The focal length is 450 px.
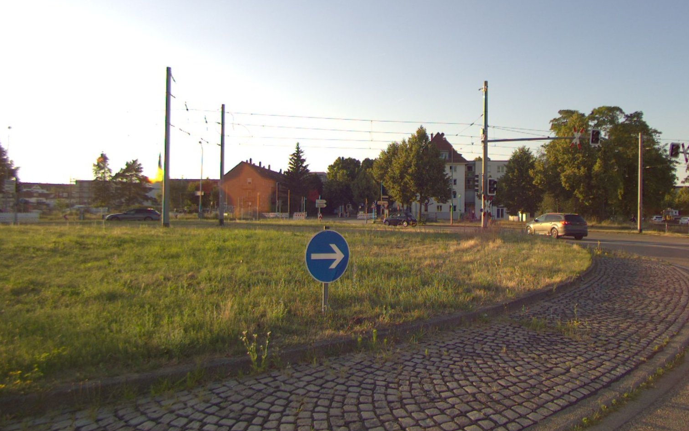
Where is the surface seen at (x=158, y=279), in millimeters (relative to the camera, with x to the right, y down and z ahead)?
(-2761, 914, 6971)

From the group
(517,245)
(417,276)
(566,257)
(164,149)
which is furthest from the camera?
(164,149)

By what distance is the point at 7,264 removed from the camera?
333 inches

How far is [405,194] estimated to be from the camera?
60.9 metres

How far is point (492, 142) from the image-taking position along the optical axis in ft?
92.7

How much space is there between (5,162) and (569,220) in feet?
232

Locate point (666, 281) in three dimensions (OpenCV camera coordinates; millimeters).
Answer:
(6237, 1231, 8267)

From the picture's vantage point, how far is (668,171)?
54463 millimetres

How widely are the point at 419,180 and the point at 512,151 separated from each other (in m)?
14.4

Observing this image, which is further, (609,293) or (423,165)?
(423,165)

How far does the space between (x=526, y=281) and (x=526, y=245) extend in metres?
7.55

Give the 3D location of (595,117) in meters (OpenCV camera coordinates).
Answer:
(27.66, -10.31, 47.00)

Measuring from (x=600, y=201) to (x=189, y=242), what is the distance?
53595 millimetres

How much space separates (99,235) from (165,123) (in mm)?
13364

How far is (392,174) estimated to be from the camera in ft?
191

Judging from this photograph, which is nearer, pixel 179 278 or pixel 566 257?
pixel 179 278

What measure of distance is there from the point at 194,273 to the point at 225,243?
163 inches

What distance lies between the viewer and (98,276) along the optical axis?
707 cm

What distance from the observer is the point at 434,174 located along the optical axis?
5562cm

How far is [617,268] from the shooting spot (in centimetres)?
992

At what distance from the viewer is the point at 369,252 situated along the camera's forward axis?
11.3 m

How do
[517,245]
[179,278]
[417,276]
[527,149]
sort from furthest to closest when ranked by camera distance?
[527,149] → [517,245] → [417,276] → [179,278]
